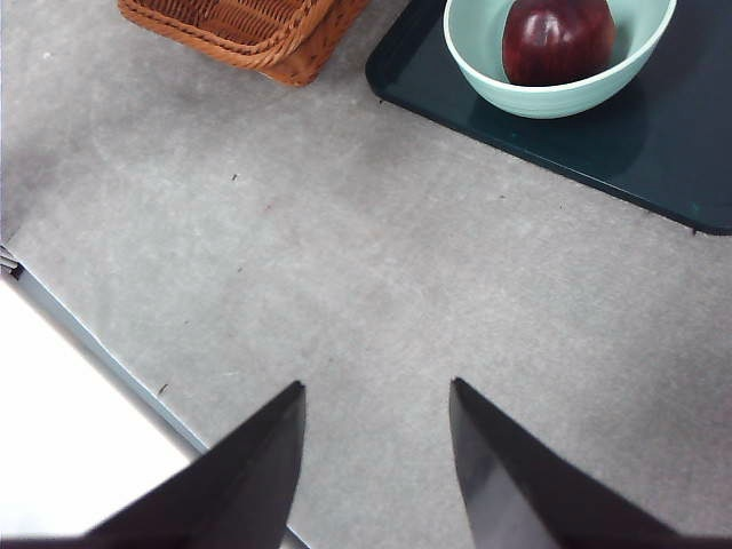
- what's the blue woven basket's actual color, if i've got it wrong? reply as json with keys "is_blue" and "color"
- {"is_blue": false, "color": "brown"}
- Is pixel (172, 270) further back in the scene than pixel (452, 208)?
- yep
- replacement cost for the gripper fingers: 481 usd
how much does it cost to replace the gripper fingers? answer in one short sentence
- replacing the gripper fingers costs 481 usd.
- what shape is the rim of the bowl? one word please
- round
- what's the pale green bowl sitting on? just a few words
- on a dark tray
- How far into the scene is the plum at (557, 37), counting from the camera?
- 275 millimeters
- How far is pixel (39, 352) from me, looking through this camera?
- 382 millimeters
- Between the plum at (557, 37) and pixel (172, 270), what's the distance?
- 288 millimeters
